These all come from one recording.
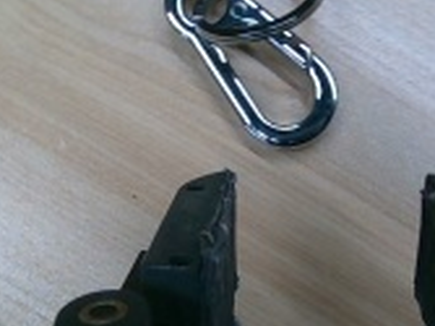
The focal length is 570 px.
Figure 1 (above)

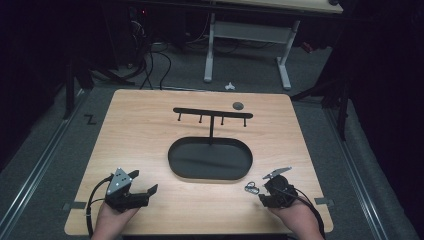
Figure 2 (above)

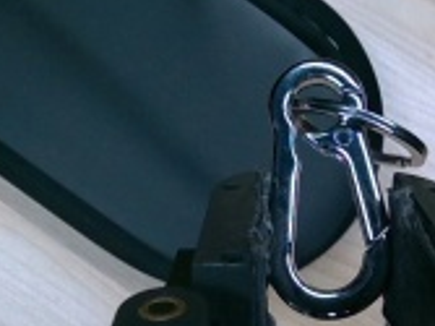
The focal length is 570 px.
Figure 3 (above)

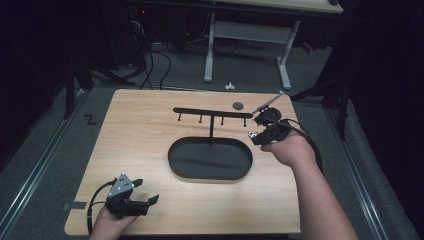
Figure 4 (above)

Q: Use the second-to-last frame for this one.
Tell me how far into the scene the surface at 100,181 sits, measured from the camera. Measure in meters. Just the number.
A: 0.292
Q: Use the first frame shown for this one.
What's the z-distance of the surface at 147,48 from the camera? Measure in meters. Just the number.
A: 0.138
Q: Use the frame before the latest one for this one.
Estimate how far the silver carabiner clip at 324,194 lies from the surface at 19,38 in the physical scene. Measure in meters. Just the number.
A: 0.175
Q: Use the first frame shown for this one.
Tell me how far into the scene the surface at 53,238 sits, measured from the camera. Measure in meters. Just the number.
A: 0.133
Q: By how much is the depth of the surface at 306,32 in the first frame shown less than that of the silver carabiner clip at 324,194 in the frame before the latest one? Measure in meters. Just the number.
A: 0.149
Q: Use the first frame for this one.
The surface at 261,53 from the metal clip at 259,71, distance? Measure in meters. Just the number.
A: 0.004
